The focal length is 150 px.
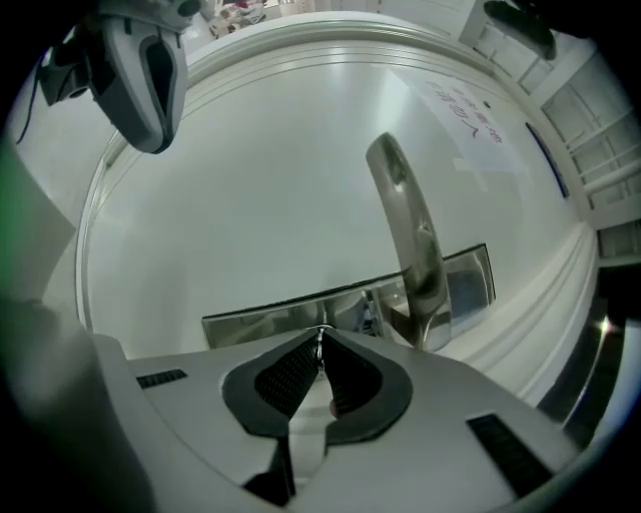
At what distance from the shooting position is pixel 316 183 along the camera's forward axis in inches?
5.83

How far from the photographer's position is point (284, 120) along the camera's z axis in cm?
16.3

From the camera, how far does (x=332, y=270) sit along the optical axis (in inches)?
5.39

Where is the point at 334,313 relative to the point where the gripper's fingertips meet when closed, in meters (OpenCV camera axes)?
(0.017, -0.005, 0.016)

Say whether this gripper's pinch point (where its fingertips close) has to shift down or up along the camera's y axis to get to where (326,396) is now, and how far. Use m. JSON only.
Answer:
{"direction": "down", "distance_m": 0.066}

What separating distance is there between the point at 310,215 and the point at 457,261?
15.4cm

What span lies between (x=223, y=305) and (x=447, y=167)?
12.02 inches

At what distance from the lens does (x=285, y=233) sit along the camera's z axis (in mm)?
144

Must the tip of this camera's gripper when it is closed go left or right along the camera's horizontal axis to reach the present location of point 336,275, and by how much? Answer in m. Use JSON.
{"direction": "right", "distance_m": 0.019}

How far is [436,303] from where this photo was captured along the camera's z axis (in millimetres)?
64

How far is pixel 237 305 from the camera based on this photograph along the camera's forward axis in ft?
0.458

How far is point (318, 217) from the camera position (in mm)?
144

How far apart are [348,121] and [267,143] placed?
0.351 feet

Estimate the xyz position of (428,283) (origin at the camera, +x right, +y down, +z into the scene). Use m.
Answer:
(0.053, 0.013, 0.066)

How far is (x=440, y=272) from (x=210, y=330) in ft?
0.672

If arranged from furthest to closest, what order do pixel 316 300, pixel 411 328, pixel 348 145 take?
pixel 348 145 → pixel 316 300 → pixel 411 328

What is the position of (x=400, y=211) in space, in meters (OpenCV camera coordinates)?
(0.042, -0.024, 0.074)

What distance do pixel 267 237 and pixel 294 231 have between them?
0.093 feet

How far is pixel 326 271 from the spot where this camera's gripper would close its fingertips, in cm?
5.2

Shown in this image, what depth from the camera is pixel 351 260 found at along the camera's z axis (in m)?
0.137

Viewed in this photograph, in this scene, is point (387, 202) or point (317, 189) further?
point (317, 189)

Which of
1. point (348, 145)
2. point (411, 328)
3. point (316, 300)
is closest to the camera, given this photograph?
point (411, 328)

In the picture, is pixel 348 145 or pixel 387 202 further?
pixel 348 145

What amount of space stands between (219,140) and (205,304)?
233 mm

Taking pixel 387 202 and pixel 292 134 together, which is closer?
pixel 387 202

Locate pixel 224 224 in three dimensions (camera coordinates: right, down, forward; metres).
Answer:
(-0.110, -0.036, 0.152)

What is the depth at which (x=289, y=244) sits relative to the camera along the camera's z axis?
0.143 meters
